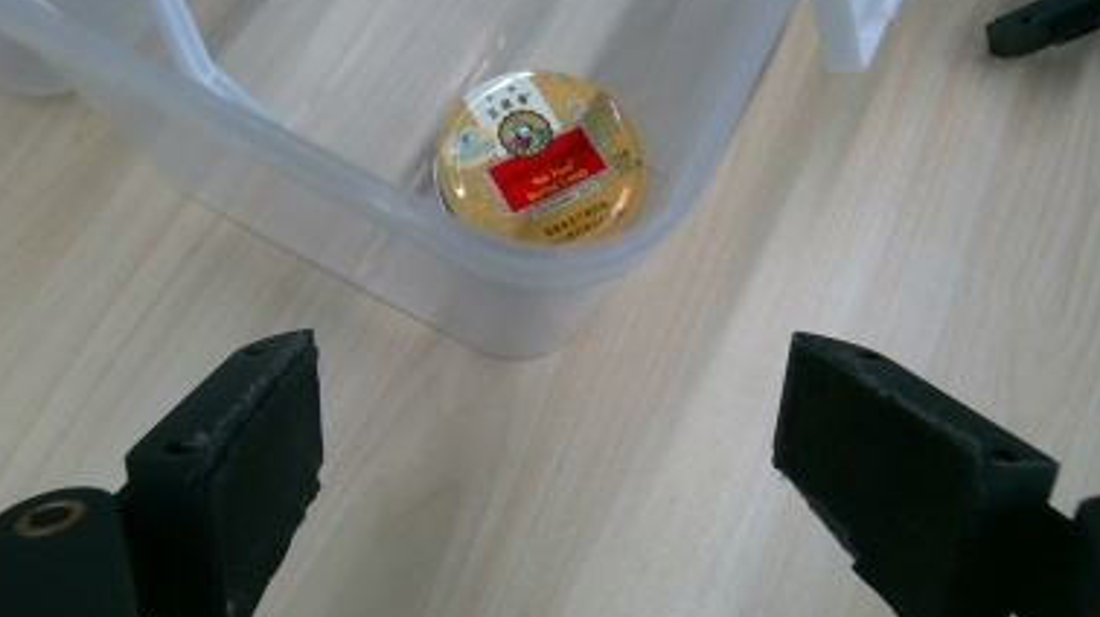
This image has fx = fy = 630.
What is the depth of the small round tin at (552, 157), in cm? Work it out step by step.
Actual size ≈ 6.8 cm
Opposite edges: (437, 157), (641, 157)
Size in the image = 641 - 437 = 204 px
Depth = focal length × actual size / size in the image = 630 × 6.8 / 204 = 21.0 cm
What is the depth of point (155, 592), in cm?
6.7
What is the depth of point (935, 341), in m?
0.226
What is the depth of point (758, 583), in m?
0.202
